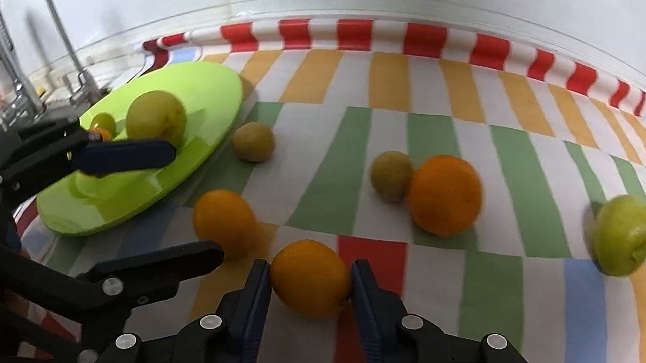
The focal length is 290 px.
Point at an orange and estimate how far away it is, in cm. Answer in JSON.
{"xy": [309, 278], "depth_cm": 10.4}
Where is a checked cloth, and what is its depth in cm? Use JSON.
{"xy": [491, 289], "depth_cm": 12.1}
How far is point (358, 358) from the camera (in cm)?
11.1
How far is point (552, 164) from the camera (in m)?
0.166
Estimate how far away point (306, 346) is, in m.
0.117
